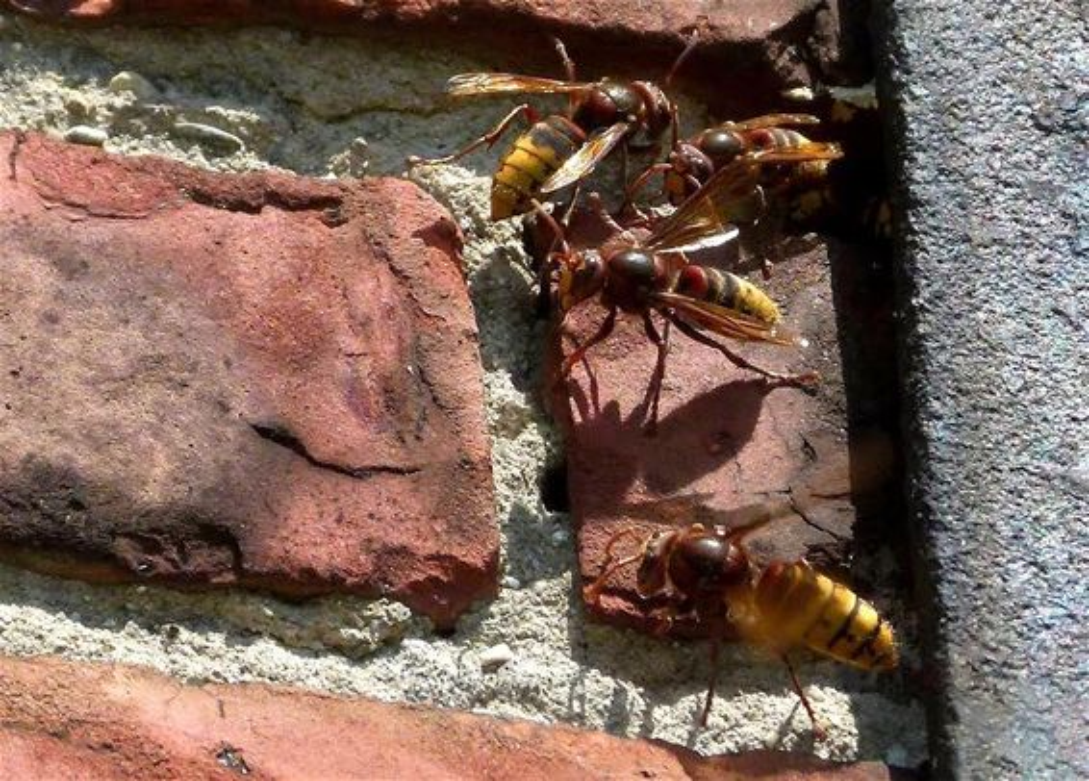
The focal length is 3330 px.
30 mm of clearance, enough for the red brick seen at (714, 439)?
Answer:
no
